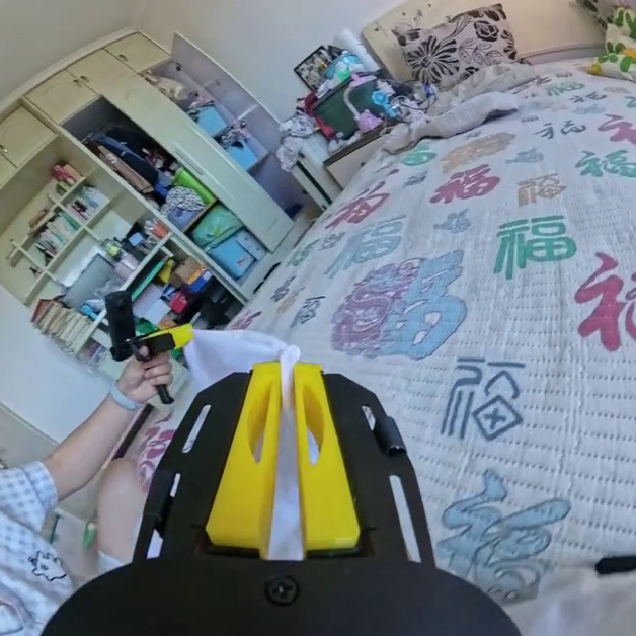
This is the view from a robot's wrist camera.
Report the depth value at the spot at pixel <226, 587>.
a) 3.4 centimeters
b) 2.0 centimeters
a) 3.4 centimeters

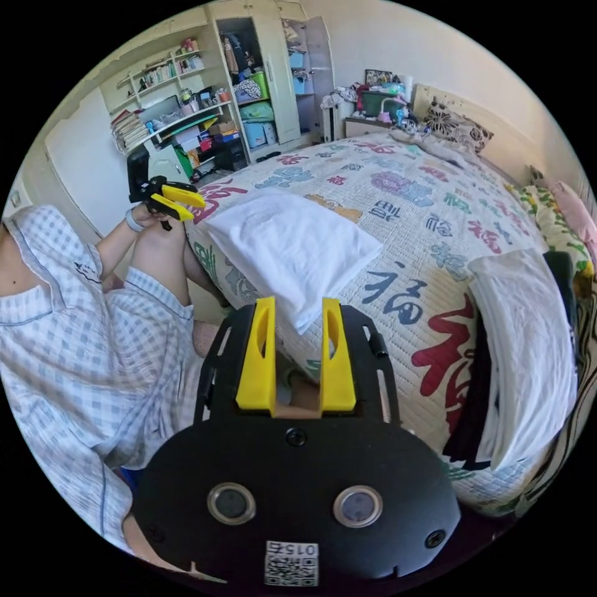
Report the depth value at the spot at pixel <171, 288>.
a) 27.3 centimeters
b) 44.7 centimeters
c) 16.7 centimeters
b) 44.7 centimeters

